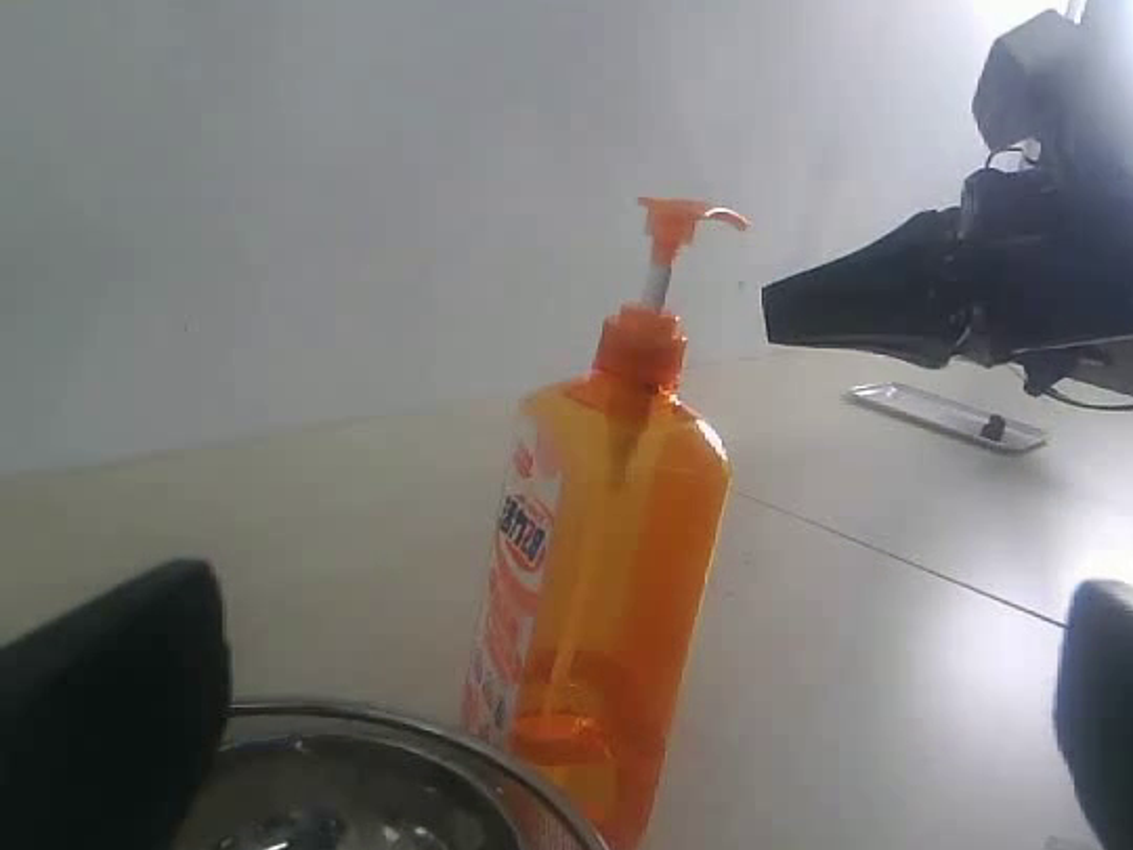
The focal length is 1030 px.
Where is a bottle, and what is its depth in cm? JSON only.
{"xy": [617, 479], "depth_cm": 35.6}
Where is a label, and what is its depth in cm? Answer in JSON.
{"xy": [529, 502], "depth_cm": 37.1}
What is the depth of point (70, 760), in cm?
9.0
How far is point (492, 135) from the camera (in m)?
0.920
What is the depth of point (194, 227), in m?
0.727
